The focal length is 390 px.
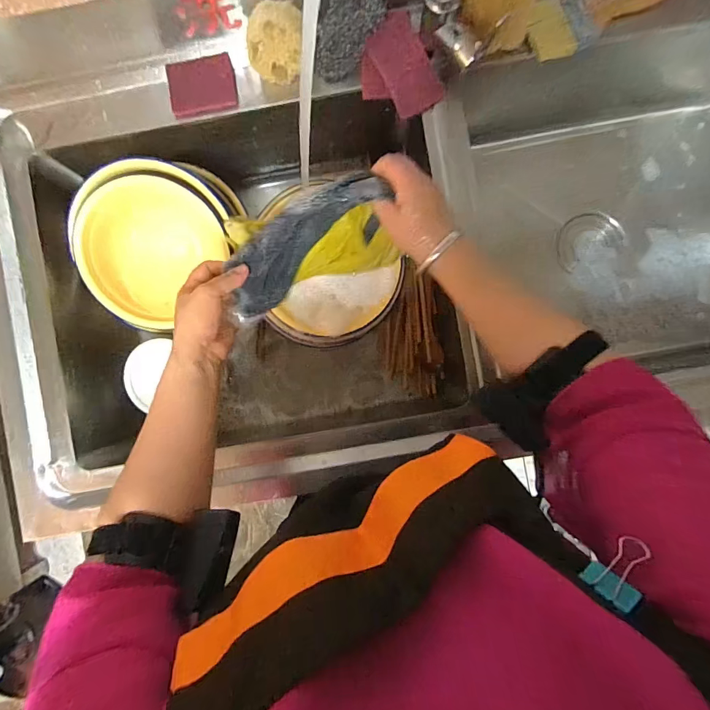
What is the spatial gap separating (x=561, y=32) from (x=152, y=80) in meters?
0.494

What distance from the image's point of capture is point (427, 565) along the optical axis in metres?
0.228

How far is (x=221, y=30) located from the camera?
470 millimetres

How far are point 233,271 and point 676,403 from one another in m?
0.392

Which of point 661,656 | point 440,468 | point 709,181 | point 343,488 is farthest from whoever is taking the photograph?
point 709,181

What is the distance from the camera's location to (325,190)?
400 mm

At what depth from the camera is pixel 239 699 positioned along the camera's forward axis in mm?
186

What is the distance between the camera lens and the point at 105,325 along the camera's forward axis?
61.3 cm

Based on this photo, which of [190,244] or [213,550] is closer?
[213,550]

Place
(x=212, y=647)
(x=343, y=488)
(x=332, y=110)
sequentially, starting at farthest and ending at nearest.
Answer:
1. (x=332, y=110)
2. (x=343, y=488)
3. (x=212, y=647)

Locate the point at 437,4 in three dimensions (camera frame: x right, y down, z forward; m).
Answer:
(0.087, -0.368, 0.412)

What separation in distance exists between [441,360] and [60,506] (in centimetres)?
54.1

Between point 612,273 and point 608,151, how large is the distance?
0.722 feet

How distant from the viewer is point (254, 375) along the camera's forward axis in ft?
2.155

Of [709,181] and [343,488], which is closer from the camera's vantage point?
[343,488]

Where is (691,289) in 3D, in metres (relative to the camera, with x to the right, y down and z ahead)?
(0.568, -0.111, 0.662)

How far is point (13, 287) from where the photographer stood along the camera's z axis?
0.490m

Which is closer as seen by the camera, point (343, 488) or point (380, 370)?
point (343, 488)

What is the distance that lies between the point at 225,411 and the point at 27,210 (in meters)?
0.374

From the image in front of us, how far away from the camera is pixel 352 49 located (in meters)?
0.462

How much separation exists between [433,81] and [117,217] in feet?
1.489

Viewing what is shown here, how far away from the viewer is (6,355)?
48.7 cm

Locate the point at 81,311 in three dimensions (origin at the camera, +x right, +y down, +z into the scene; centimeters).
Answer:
(-39.6, -6.4, 56.9)
